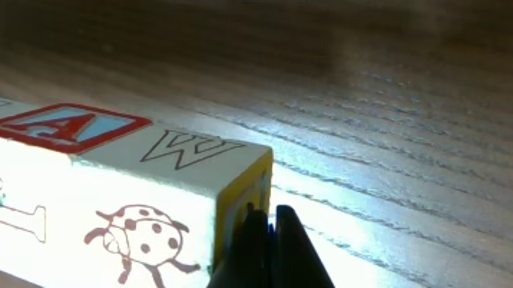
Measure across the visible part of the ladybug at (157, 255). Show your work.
Physical size ~ 2.0 cm
Edge pixels: (101, 227), (191, 272)
Size in pixels = sqrt((191 - 101)**2 + (272 - 227)**2) = 101 px
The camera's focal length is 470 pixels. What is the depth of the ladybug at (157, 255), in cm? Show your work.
Distance from the camera = focal length * physical size / size in pixels = 470 * 2.0 / 101 = 9.3 cm
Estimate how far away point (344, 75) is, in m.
0.146
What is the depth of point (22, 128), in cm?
10.6
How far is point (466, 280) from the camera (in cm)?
14.2
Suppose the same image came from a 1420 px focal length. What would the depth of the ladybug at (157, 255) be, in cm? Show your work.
Distance from the camera = focal length * physical size / size in pixels = 1420 * 2.0 / 101 = 28.1 cm
